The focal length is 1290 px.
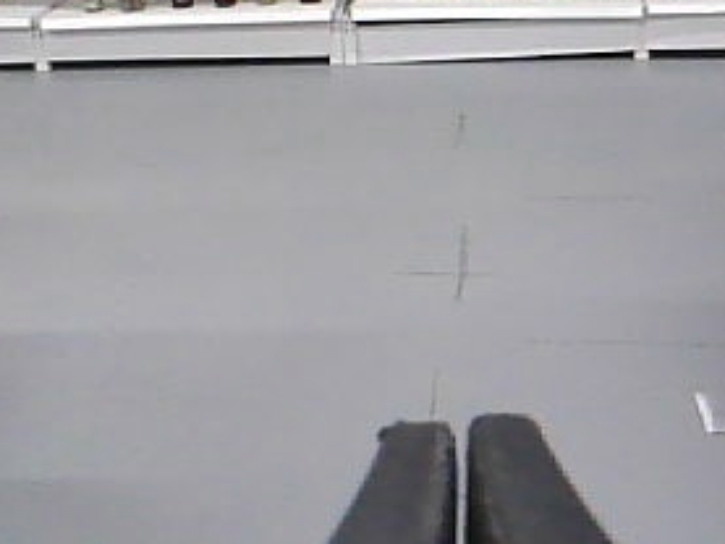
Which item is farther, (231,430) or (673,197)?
(673,197)

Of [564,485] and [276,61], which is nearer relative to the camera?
[564,485]

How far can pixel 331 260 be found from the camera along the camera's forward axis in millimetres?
2625

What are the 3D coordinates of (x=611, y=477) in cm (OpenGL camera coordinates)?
(35.5, -29.5, -186.0)

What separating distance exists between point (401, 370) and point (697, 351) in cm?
50.6

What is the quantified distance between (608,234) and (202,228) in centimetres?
86.9

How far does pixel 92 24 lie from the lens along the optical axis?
4.05 meters

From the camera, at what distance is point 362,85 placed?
3806 millimetres

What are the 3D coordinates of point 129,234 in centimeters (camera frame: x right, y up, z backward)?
(-49.9, 8.3, -281.5)

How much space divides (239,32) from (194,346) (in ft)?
6.28

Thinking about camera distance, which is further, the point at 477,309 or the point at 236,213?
the point at 236,213

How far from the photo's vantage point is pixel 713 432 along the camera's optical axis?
6.402ft

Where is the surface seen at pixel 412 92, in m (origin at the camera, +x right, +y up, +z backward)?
(0.139, 0.516, -3.700)

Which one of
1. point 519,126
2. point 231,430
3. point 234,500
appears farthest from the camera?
point 519,126

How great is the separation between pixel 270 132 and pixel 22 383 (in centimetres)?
137.2

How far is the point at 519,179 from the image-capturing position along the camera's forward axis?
3013 mm

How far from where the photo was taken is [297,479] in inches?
74.84

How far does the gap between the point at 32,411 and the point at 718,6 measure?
2569 mm

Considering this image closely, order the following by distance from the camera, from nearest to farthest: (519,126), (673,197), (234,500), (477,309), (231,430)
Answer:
(234,500) → (231,430) → (477,309) → (673,197) → (519,126)

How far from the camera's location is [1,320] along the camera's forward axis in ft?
8.05

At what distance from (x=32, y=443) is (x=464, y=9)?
7.661 ft

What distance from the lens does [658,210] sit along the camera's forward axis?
2.79 m

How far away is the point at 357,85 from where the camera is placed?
12.496 ft
